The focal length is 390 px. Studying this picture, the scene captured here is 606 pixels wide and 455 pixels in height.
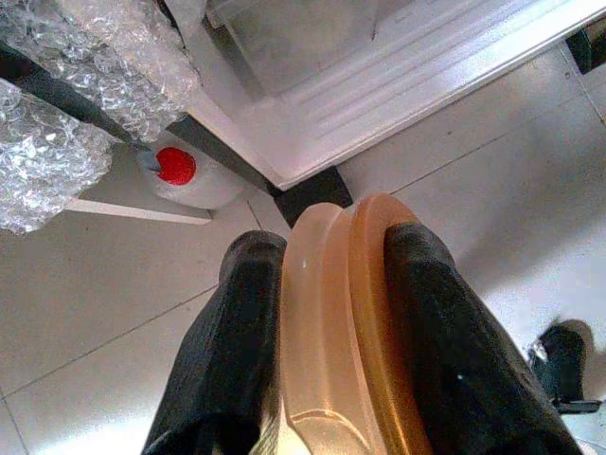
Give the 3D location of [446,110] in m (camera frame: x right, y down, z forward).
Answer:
(0.229, -0.190, 0.623)

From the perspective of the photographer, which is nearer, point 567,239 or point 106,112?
point 106,112

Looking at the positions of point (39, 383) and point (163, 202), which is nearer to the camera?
point (163, 202)

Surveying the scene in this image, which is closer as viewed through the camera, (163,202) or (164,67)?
(164,67)

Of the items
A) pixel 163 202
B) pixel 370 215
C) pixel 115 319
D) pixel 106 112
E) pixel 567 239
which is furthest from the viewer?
pixel 115 319

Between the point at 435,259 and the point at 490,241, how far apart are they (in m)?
0.612

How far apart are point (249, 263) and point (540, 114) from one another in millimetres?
695

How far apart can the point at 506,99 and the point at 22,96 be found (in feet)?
2.172

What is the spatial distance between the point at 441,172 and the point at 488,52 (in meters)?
0.184

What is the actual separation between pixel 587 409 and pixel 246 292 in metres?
0.716

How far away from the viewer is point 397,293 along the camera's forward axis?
73 mm

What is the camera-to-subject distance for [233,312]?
0.063 m

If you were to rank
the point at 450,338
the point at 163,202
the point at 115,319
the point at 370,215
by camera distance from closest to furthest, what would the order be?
the point at 450,338
the point at 370,215
the point at 163,202
the point at 115,319

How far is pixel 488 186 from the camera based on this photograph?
24.57 inches

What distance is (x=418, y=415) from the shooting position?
0.062 meters

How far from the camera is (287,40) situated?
1.474 ft

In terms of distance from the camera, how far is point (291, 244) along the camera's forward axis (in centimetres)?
9.1

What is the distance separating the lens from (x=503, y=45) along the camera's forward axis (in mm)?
538

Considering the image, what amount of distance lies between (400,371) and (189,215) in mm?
541

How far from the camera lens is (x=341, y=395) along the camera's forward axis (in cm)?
6.6

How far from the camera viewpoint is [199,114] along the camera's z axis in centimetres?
24.7

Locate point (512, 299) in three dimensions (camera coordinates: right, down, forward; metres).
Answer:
(0.332, 0.117, 0.613)

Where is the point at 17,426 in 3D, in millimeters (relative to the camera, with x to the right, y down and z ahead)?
(-551, 380, 723)
